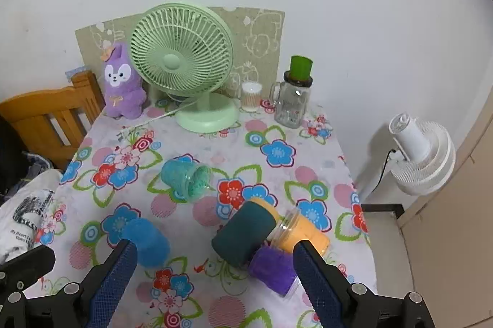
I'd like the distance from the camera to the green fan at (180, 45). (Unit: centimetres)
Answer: It's roughly 33.1 cm from the lens.
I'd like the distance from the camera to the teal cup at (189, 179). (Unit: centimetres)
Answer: It's roughly 37.7 cm from the lens.
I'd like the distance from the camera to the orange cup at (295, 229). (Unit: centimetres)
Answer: It's roughly 31.2 cm from the lens.
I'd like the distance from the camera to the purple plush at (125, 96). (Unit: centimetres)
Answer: It's roughly 54.5 cm from the lens.
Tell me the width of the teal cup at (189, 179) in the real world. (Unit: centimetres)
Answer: Close to 6.6 cm.
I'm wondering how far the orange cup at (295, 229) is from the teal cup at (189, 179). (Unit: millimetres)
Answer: 192 mm or so.
